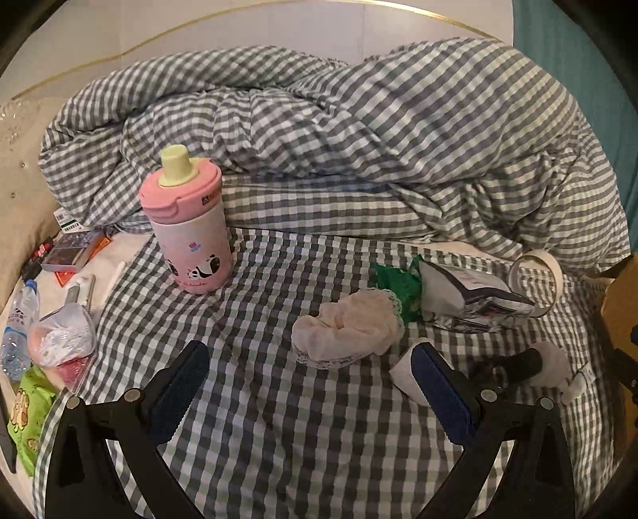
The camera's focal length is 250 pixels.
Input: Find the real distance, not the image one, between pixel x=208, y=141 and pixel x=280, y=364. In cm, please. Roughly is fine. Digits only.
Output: 27
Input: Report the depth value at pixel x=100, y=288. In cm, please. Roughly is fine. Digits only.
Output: 26
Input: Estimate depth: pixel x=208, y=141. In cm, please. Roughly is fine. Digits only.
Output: 26
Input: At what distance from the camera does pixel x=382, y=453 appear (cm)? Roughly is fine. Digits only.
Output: 14
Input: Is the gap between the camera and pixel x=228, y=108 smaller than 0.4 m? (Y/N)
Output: Y
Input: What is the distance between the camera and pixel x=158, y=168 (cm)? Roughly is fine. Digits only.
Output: 29
